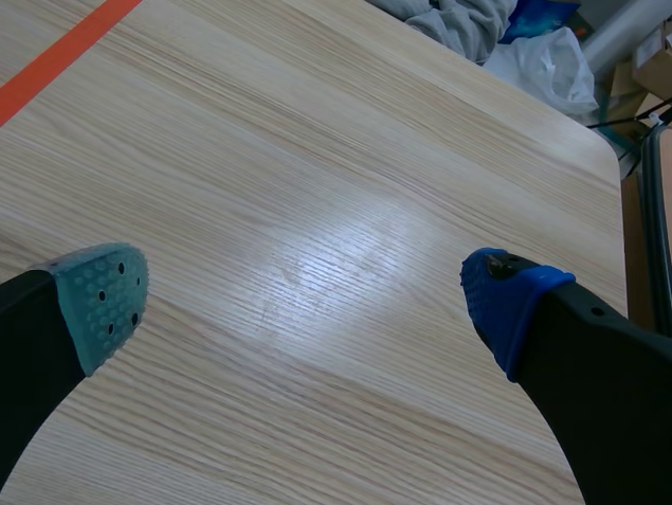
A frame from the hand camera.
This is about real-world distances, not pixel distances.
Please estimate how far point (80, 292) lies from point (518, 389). About 12.7 inches, straight-line.
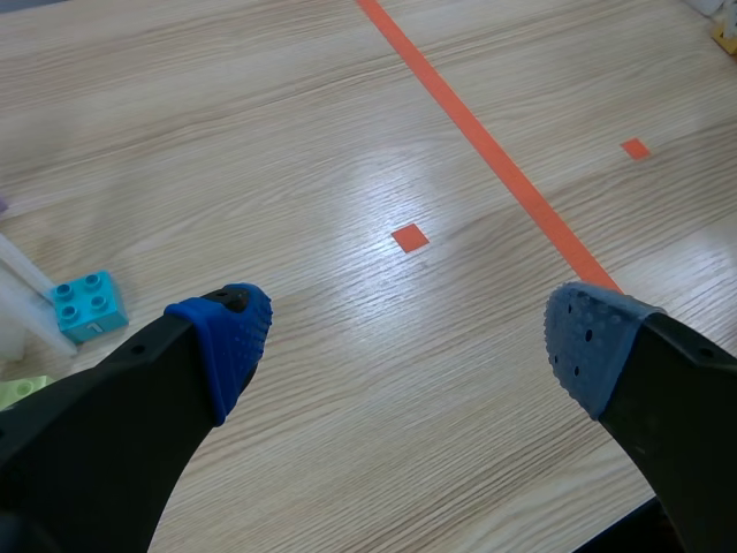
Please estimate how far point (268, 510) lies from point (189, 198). About 8.7 inches, straight-line.
